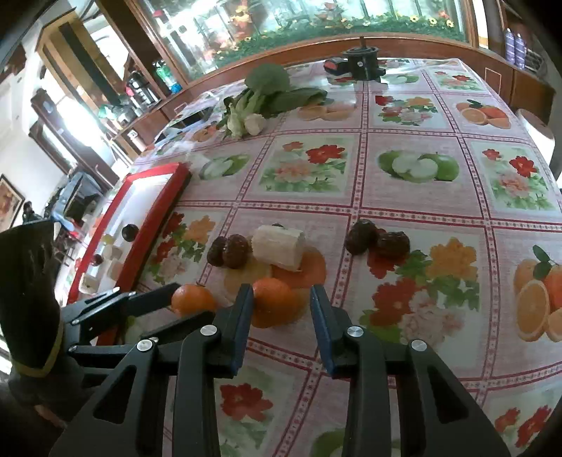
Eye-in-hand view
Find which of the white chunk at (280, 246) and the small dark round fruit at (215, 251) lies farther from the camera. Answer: The small dark round fruit.
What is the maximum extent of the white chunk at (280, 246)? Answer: Roughly 3.9 cm.
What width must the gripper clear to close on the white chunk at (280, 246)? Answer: Roughly 2.7 cm.
